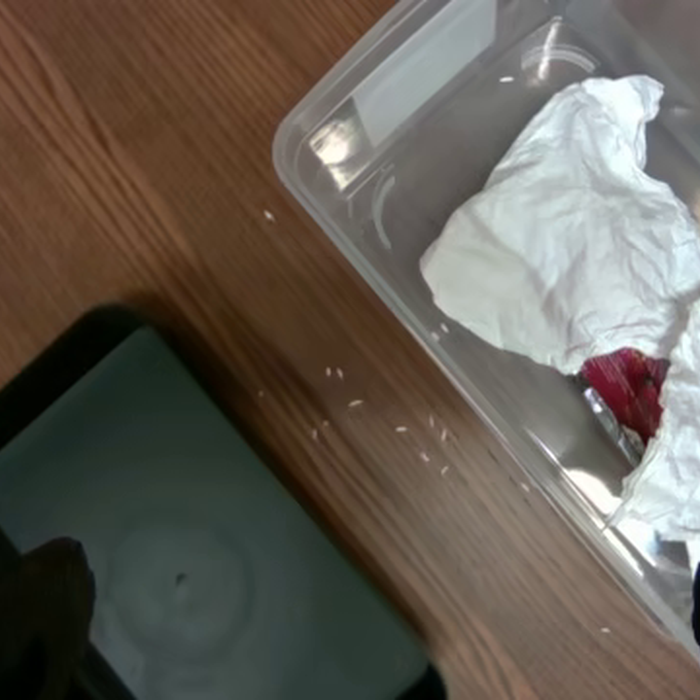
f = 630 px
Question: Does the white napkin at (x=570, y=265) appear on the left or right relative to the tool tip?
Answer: right

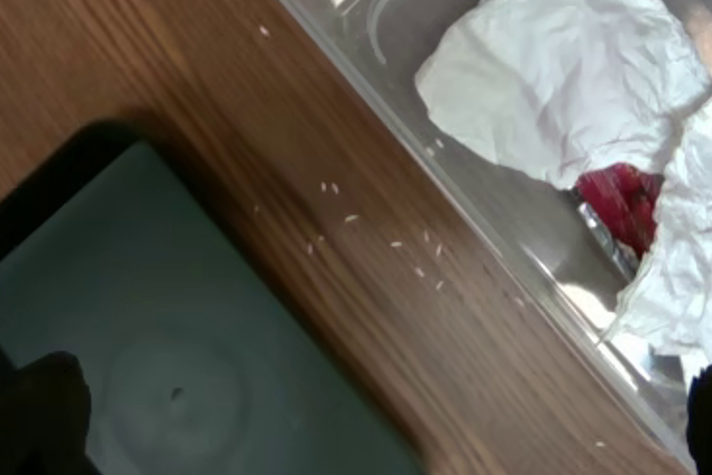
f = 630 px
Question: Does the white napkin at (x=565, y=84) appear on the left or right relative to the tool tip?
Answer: right

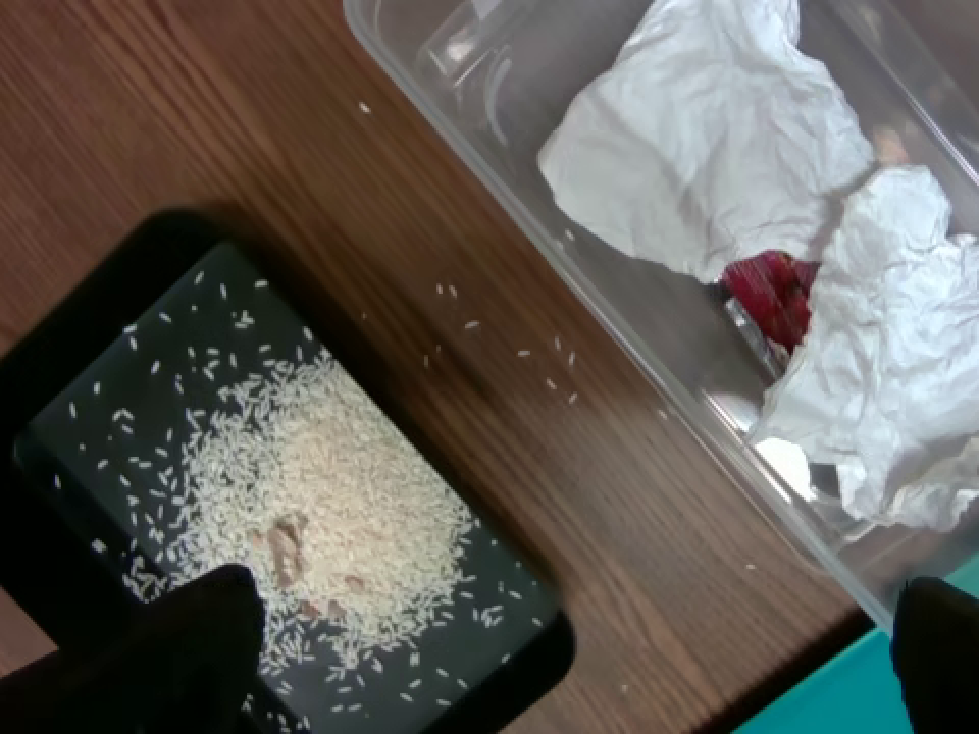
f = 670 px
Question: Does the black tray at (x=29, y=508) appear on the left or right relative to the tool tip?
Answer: left

